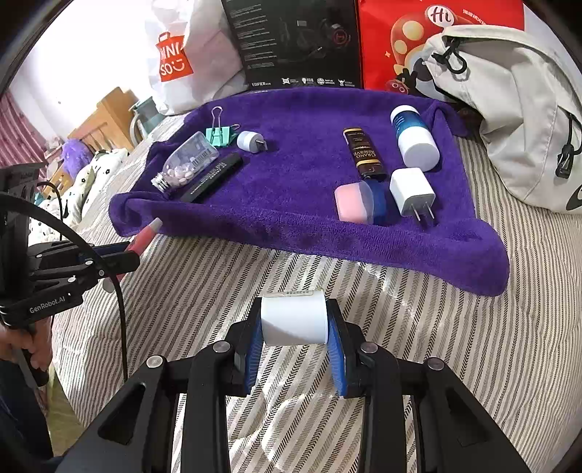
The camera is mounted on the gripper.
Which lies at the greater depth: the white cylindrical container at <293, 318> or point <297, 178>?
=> point <297, 178>
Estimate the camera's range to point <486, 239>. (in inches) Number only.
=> 3.9
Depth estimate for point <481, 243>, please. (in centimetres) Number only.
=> 10.0
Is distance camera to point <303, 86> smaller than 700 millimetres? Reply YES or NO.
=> YES
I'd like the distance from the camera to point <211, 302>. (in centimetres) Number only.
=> 16.0
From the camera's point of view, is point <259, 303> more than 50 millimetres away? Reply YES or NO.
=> YES
